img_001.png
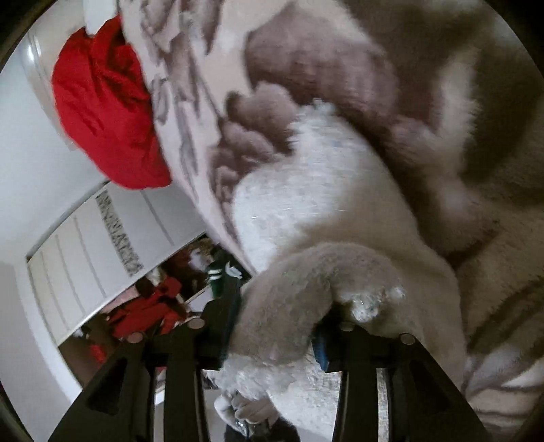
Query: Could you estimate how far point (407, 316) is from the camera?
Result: 2.7 in.
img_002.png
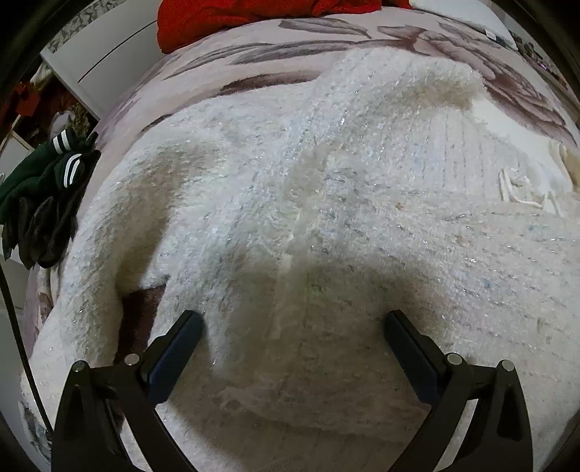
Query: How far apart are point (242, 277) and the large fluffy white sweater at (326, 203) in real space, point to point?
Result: 2.1 in.
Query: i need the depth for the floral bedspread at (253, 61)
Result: 7.0 in.
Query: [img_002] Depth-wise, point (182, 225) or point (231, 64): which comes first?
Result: Point (182, 225).
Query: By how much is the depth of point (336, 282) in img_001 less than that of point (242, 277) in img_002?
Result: 0.9 in.
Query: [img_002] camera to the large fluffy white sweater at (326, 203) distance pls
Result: 4.2 in.
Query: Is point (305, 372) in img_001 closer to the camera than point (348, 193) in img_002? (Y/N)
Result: Y.
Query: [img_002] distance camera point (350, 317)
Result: 3.6 in.
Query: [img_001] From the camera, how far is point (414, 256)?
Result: 3.4 in.
